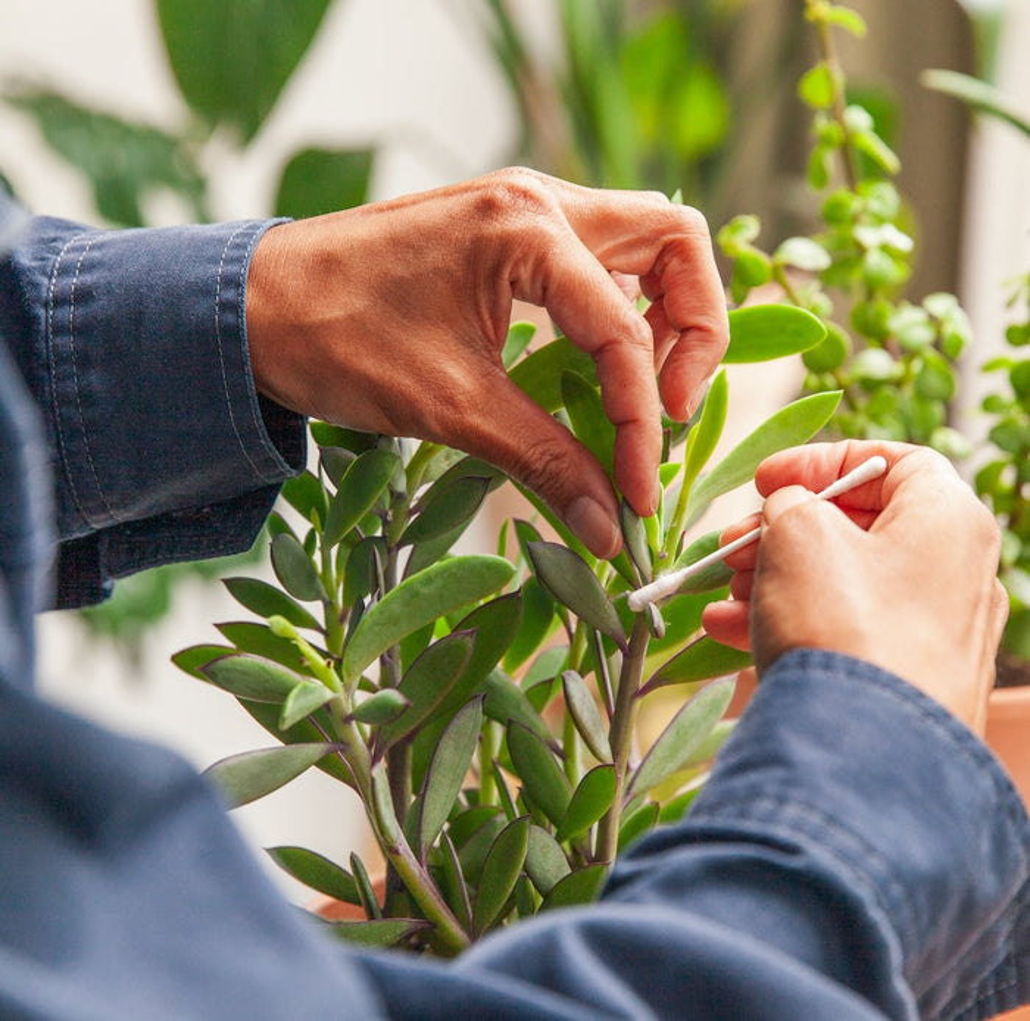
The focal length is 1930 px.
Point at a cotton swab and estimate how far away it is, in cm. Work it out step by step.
Position in the image: (751, 537)
Endpoints: (630, 605), (886, 461)
Apparent size = sqrt((886 - 630)^2 + (605 - 461)^2) = 294 px
Real size: about 7.2 cm
Depth = focal length * real size / apparent size = 1930 * 7.2 / 294 = 47.3 cm
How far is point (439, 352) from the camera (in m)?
0.520
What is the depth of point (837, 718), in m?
0.381
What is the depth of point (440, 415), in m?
0.509
